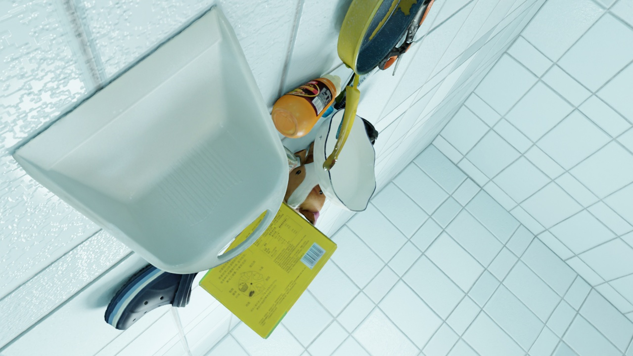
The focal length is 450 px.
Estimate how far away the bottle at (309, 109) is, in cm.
70.7
